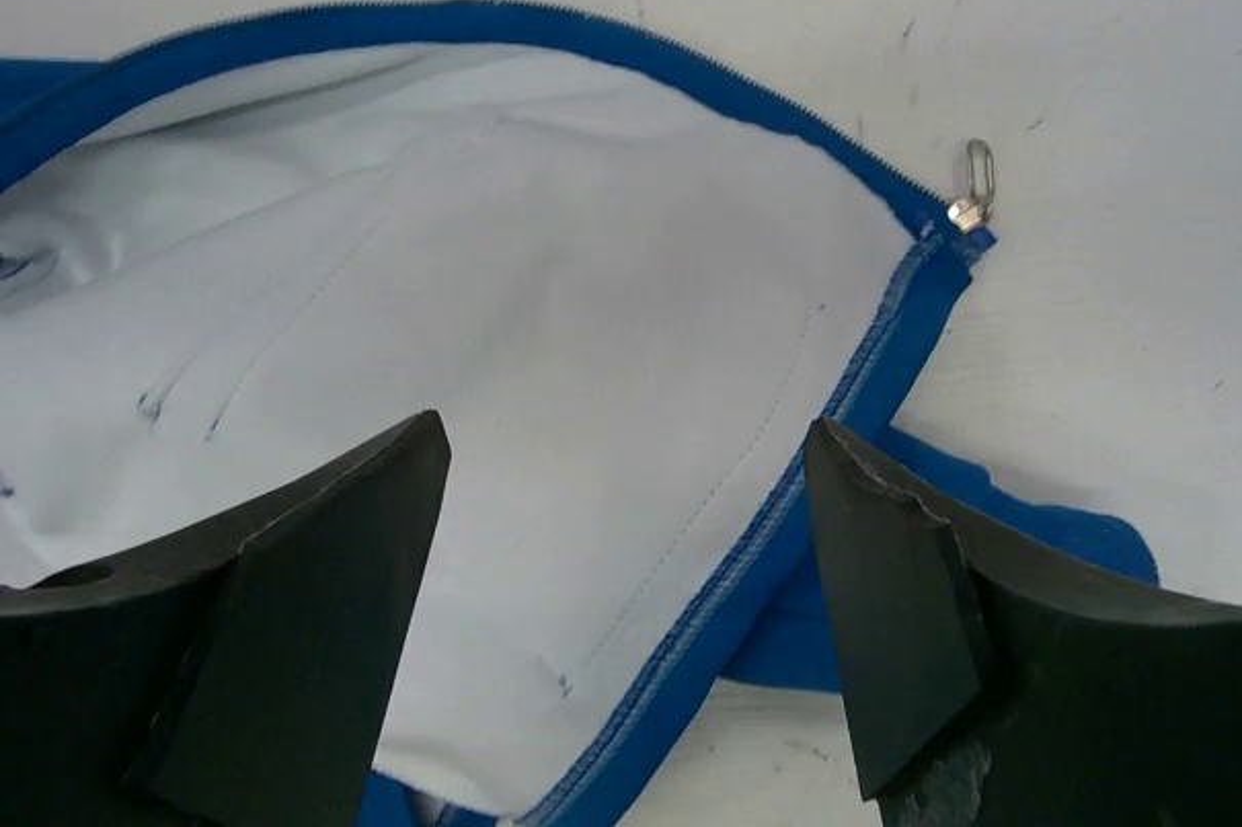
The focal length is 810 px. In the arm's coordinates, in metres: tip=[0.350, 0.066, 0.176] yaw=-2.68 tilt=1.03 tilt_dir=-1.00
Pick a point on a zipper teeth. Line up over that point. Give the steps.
Zipper teeth: pixel (495, 1)
Going straight down, the gripper lands at: (702, 445)
Error right in the image ≈ -0.087 m
Error up in the image ≈ 0.178 m
Image right, in the arm's axes = (cos(yaw), sin(yaw)) = (cos(-2.68), sin(-2.68)) = (-0.895, -0.445)
Image up, in the arm's axes = (-sin(yaw), cos(yaw)) = (0.445, -0.895)
Move = error right · image right + error up · image up = -0.087 · (-0.895, -0.445) + 0.178 · (0.445, -0.895) = (0.157, -0.121) m
Goal = tip + move = (0.350, 0.066) + (0.157, -0.121) = (0.507, -0.055) m
Length of the move = √(0.157² + (-0.121)²) = 0.198 m
Lined up already (within 0.02 m)? 0.198 ≥ 0.02, so no
